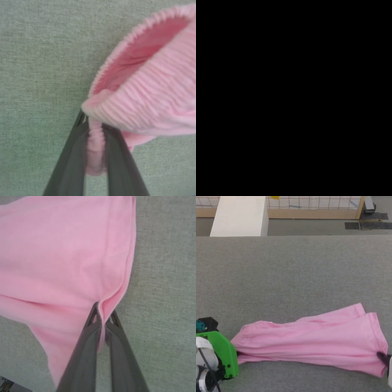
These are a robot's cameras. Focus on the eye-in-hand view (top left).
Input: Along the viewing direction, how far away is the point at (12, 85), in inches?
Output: Approximately 3.8 in.
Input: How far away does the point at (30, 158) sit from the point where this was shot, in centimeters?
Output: It's 11.0 cm away.
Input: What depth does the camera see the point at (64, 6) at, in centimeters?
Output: The depth is 9.7 cm.
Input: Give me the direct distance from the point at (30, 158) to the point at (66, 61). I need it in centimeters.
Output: It's about 8.1 cm.
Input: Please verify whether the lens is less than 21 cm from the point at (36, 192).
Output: yes
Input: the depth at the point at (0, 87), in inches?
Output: Its depth is about 3.7 in.
